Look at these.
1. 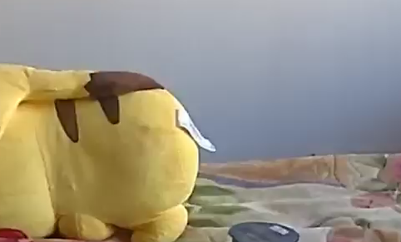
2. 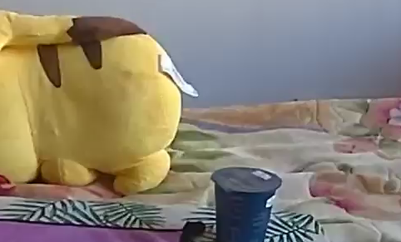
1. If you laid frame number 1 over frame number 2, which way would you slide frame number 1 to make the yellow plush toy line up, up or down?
up
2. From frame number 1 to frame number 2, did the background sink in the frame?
no
